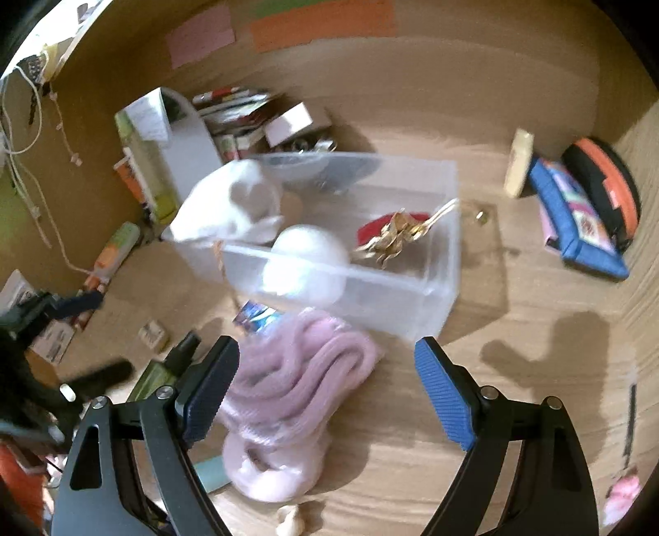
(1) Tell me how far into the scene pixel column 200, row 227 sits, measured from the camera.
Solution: about 18.3 centimetres
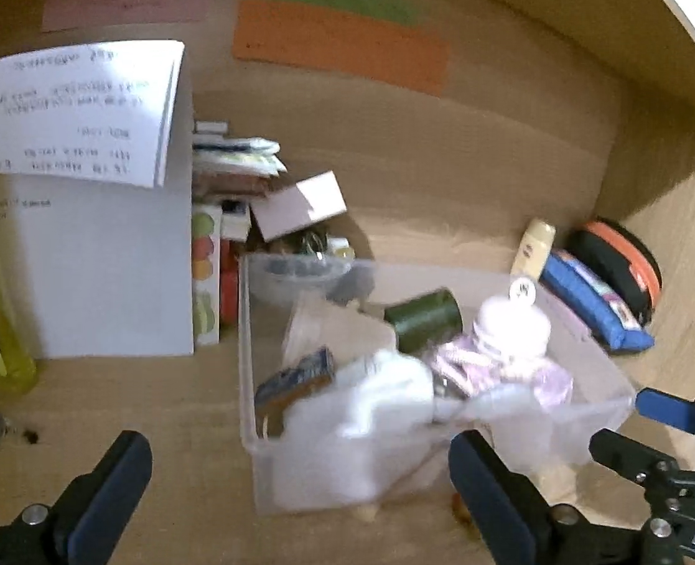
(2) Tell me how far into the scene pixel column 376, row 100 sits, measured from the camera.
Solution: about 34.2 centimetres
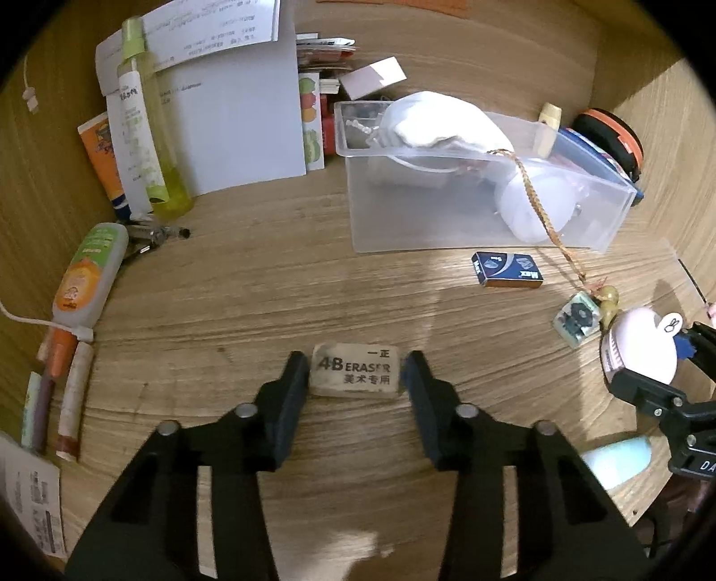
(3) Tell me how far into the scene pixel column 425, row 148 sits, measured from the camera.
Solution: about 12.4 centimetres
